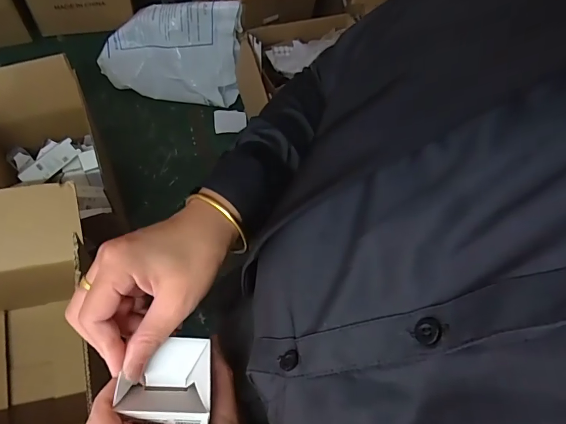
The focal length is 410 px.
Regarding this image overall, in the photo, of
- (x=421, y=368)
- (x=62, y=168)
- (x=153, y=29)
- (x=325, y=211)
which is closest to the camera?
(x=421, y=368)

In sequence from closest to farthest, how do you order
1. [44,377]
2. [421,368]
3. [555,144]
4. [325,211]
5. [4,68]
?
[555,144] → [421,368] → [325,211] → [44,377] → [4,68]

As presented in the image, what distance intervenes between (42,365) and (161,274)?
3.217 ft

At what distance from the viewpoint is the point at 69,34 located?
6.011 feet

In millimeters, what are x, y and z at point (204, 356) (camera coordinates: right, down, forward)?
(-60, 109, 296)

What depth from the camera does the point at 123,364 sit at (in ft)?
0.87

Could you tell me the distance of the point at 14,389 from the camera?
3.041 ft

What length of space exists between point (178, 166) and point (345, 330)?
1.54 metres

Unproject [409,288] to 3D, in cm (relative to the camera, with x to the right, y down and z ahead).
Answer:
(5.5, 3.5, 19.1)

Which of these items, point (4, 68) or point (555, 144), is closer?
point (555, 144)

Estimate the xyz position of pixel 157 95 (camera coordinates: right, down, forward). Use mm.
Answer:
(-563, -521, 1759)

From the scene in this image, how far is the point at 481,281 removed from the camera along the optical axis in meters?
0.17

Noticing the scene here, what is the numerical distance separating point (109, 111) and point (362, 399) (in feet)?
6.54

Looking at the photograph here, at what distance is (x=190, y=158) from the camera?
168.0 centimetres

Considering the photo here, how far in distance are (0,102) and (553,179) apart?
146.5 cm

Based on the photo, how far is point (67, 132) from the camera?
4.408 feet

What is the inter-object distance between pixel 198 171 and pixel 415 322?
5.101 ft

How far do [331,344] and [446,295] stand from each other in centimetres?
5.8

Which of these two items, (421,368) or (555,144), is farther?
(421,368)

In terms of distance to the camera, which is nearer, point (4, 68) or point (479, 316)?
point (479, 316)

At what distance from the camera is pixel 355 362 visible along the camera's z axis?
199 millimetres

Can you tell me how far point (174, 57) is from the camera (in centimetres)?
164.9

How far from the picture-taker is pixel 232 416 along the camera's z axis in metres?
0.28
